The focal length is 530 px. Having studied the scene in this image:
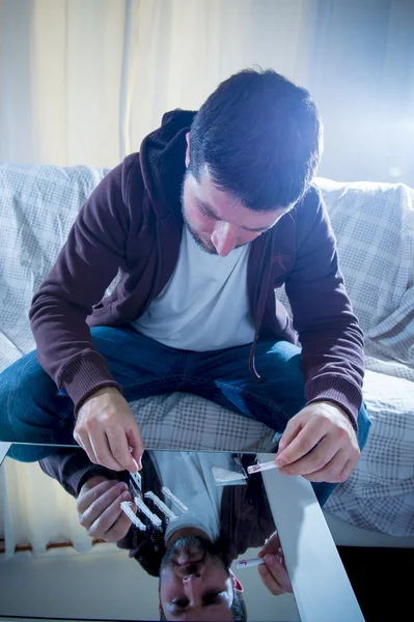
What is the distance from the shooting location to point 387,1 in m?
1.93

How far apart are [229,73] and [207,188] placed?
50.8 inches

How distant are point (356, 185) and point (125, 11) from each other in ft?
3.28

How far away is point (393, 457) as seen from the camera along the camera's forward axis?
45.6 inches

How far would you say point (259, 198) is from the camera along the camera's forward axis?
82 cm

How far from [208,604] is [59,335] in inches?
19.7

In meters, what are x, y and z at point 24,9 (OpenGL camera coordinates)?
(-0.63, 1.03, -1.83)

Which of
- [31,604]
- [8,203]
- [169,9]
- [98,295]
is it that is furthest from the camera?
[169,9]

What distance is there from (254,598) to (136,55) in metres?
1.83

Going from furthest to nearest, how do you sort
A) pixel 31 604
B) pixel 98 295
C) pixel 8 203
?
pixel 8 203
pixel 98 295
pixel 31 604

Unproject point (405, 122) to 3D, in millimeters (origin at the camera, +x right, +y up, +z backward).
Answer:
(767, 729, -2070)

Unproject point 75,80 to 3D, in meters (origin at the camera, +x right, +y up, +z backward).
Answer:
(-0.47, 0.83, -1.92)

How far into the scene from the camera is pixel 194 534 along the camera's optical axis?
2.40 ft

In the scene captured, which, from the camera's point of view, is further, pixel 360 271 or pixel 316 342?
pixel 360 271

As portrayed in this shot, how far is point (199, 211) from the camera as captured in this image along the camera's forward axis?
3.06 feet

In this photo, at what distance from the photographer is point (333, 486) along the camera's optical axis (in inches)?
38.7

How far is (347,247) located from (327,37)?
0.88 meters

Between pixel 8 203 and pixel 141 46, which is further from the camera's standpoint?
pixel 141 46

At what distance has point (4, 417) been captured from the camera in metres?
1.01

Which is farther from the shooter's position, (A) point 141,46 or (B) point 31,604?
(A) point 141,46

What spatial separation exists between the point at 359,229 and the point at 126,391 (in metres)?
0.90

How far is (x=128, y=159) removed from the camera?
1108 mm

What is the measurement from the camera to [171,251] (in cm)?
110
